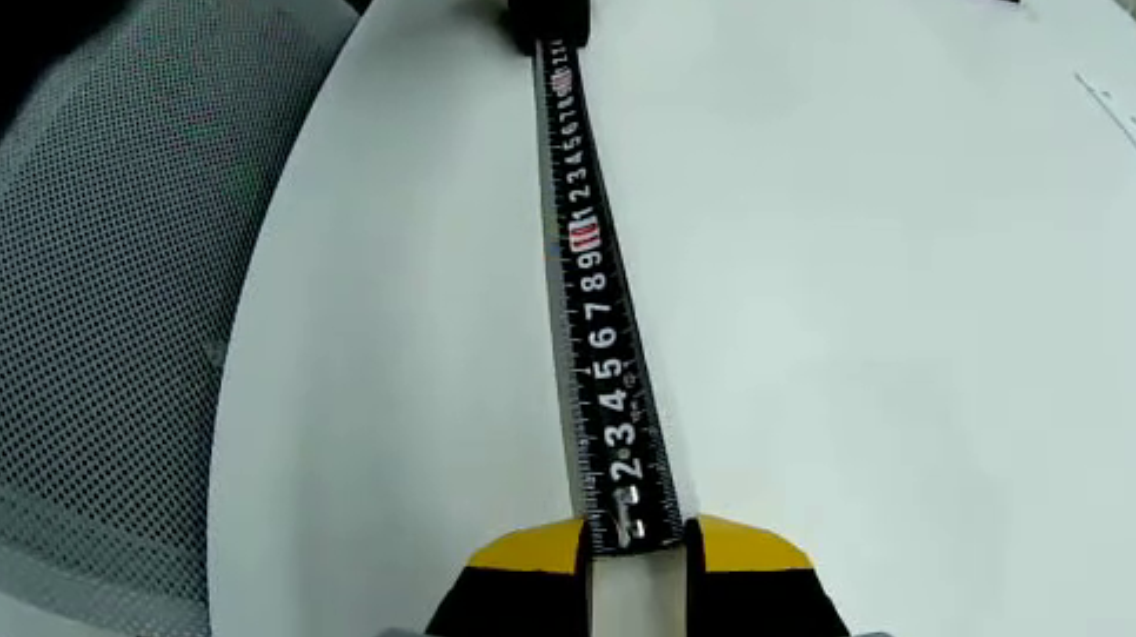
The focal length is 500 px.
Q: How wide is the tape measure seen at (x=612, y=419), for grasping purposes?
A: The tape measure seen at (x=612, y=419): about 2.6 cm.
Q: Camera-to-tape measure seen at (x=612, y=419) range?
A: 13.5 cm.
